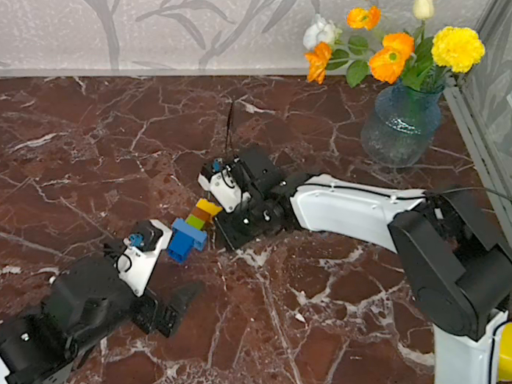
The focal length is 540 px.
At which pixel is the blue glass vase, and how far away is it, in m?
(401, 122), 0.994 m
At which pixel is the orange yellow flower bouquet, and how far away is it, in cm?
(421, 60), 88.7 cm
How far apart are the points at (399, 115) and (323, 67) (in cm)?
19.6
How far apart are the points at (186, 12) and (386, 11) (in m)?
0.42
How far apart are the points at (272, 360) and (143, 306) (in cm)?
27.4
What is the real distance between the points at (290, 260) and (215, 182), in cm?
20.0
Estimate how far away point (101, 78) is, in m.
1.23
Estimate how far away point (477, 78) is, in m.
1.24
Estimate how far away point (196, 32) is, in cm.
119.3
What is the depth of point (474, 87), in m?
1.24
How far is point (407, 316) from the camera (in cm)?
88.5
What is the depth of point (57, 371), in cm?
59.1
